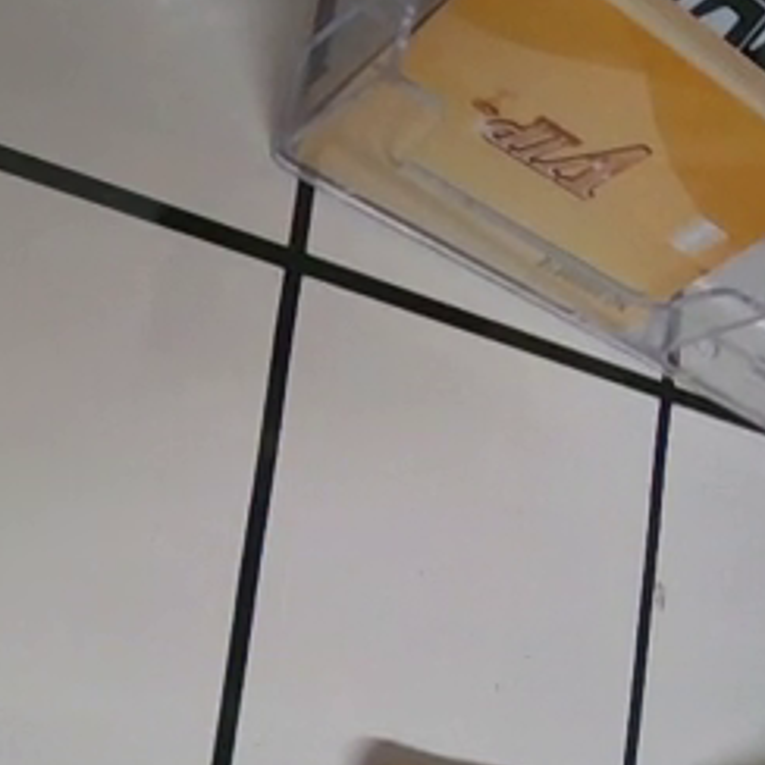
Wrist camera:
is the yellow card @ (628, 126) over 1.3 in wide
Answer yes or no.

yes

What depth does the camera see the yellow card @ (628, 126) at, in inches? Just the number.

8.2

